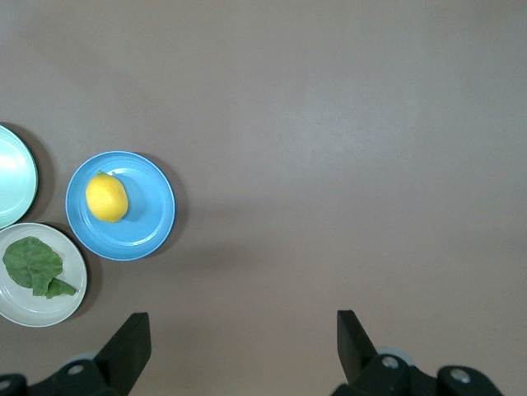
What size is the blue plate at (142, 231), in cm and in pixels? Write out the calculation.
Physical size: about 19.9 cm
Opposite edges: (81, 166), (160, 245)
Size in pixels = sqrt((160 - 81)^2 + (245 - 166)^2) = 112 px
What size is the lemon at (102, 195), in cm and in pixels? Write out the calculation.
Physical size: about 7.2 cm
Opposite edges: (87, 188), (127, 208)
Size in pixels = sqrt((127 - 87)^2 + (208 - 188)^2) = 45 px
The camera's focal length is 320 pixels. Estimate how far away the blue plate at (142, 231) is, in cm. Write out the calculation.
Depth = focal length * physical size / size in pixels = 320 * 19.9 / 112 = 56.9 cm
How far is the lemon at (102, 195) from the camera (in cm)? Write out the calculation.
Depth = focal length * physical size / size in pixels = 320 * 7.2 / 45 = 51.2 cm
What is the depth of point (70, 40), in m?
0.561
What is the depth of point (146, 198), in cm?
57.7
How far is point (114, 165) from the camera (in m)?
0.572
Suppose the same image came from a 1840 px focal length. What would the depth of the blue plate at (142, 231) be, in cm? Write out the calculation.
Depth = focal length * physical size / size in pixels = 1840 * 19.9 / 112 = 326.9 cm
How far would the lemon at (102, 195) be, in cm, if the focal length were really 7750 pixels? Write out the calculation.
Depth = focal length * physical size / size in pixels = 7750 * 7.2 / 45 = 1240.0 cm
